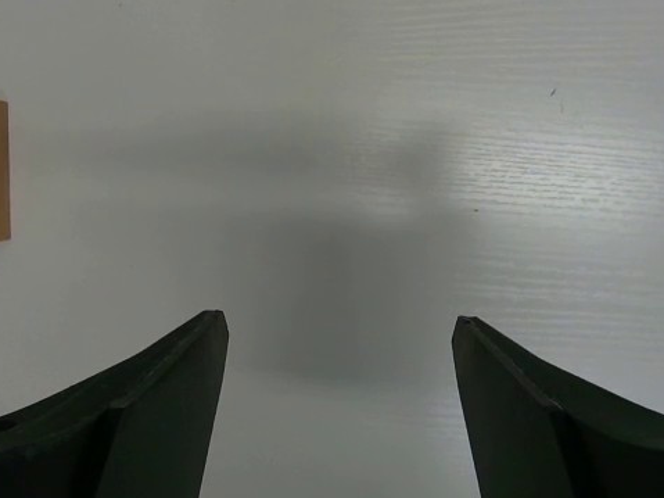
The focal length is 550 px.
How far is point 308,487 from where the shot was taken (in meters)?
0.291

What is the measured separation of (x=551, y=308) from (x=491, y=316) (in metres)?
0.028

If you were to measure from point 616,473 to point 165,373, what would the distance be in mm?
73

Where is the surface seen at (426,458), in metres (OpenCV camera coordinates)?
(0.048, 0.107, 0.277)

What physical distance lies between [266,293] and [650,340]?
18.7 centimetres

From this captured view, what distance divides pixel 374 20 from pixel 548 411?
220 millimetres

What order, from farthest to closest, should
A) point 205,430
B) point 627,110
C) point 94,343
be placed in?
point 94,343 > point 627,110 > point 205,430

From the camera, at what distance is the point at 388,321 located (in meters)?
0.272

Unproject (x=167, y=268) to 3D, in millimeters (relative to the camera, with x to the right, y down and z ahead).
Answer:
(-86, 10, 288)

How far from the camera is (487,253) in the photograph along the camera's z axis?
26.0 cm

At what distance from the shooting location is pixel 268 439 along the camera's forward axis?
291 millimetres

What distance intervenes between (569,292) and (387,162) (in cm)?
10.6

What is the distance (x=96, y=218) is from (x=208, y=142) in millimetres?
75

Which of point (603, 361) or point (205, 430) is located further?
point (603, 361)

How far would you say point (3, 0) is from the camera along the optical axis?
285 mm

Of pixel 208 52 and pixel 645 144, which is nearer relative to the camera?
pixel 645 144

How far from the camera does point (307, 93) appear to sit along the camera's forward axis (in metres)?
0.265

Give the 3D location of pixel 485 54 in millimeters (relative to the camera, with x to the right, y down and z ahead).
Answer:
(71, -89, 249)

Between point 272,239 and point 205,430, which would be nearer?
point 205,430

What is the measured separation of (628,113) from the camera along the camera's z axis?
24.1 cm

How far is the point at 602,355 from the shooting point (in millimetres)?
256

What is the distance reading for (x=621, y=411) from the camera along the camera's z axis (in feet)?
0.261

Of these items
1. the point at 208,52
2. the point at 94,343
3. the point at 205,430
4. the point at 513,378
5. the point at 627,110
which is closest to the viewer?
the point at 513,378
